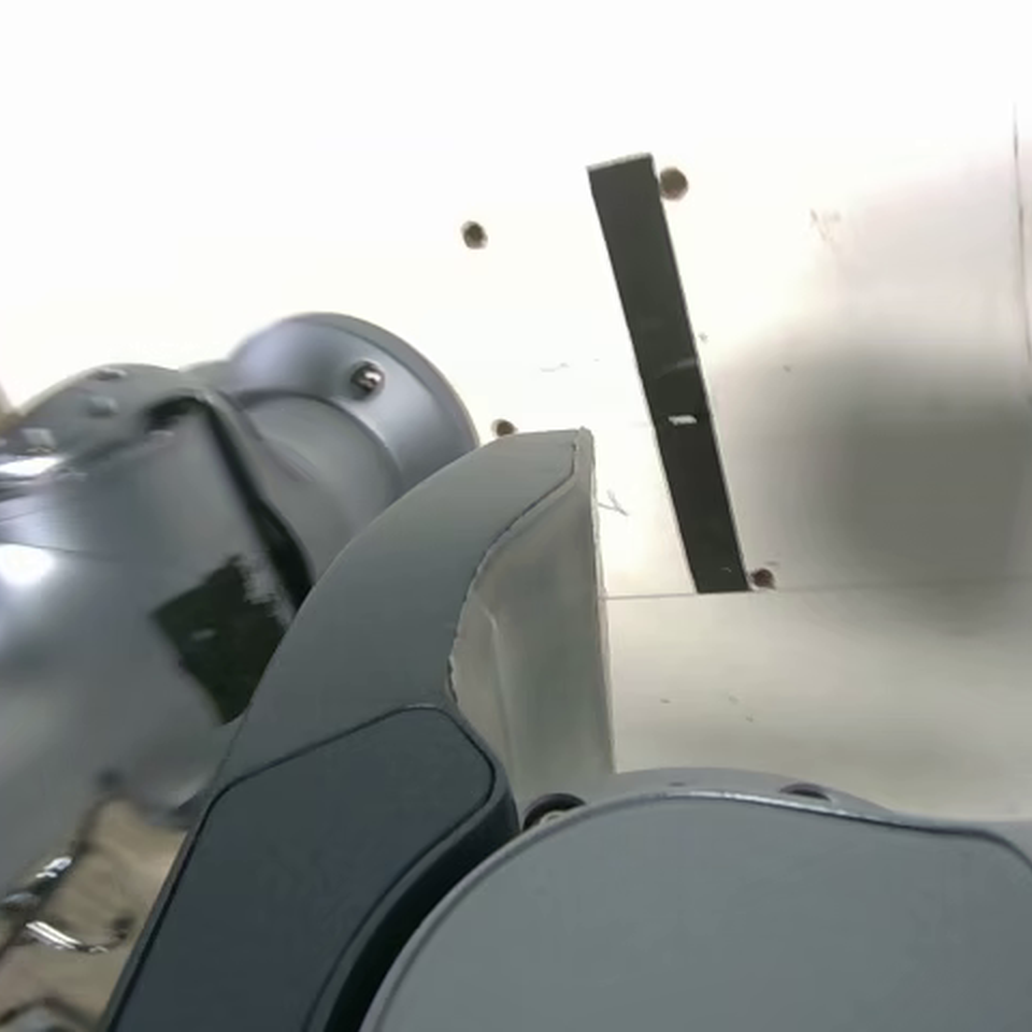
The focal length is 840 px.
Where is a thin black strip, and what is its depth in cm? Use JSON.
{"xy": [622, 183], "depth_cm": 24.0}
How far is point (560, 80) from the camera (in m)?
0.23
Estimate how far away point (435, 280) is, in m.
0.27
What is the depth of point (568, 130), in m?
0.24
